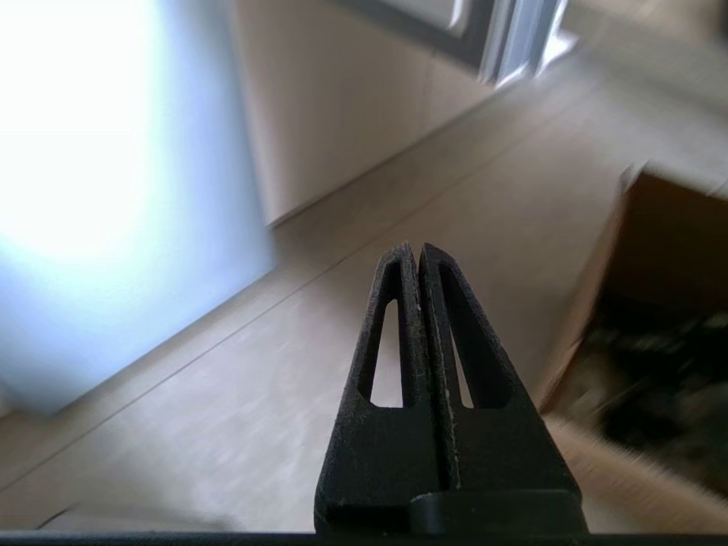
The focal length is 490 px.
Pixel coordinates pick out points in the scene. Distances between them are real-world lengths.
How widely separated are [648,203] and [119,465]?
1.230m

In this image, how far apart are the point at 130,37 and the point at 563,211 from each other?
1236 millimetres

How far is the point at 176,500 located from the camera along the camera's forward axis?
0.955 m

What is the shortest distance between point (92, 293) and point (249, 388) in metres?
0.381

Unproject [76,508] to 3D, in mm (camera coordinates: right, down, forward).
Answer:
(-553, 453, 945)

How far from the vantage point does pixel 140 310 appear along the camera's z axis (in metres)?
1.031

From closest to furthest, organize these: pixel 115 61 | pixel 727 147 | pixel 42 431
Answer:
pixel 115 61, pixel 42 431, pixel 727 147

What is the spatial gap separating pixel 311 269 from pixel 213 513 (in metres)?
0.623

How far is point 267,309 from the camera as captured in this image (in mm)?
1241

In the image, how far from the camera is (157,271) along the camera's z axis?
1004 millimetres

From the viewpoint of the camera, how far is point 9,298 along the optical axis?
0.813 metres

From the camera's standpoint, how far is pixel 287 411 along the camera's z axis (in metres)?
1.073

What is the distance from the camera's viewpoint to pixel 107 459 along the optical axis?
1.001 meters

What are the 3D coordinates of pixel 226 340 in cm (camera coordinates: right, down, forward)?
(-32.9, 16.0, 118.0)

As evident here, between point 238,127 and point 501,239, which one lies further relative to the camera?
point 501,239

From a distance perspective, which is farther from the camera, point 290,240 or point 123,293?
point 290,240

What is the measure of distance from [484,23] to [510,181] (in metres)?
1.244

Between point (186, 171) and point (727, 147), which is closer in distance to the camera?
point (186, 171)

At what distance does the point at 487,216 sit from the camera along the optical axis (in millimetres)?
1467

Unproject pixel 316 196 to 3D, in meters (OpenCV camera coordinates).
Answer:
(-0.130, -0.213, 1.357)

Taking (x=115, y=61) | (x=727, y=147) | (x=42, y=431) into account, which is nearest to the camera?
(x=115, y=61)

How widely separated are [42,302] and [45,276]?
0.177 feet

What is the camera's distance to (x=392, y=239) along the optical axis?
1.386 meters
